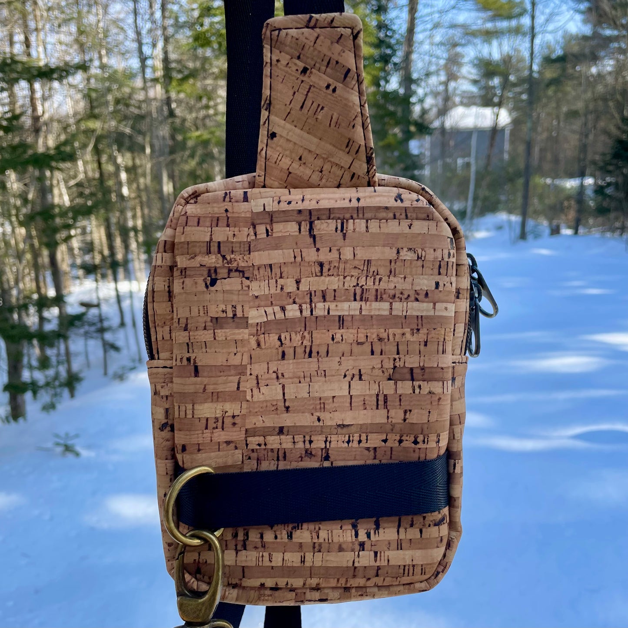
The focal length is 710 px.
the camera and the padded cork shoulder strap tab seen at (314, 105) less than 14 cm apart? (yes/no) no
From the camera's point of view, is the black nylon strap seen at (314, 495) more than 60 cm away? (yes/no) no
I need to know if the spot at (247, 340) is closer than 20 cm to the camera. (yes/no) no
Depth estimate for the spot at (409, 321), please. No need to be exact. 33 cm
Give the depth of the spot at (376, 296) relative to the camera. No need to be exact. 33 cm
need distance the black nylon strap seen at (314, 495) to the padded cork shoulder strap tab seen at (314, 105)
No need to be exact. 18 cm
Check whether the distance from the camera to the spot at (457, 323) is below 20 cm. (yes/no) no
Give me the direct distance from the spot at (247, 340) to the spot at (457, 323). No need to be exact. 10 cm
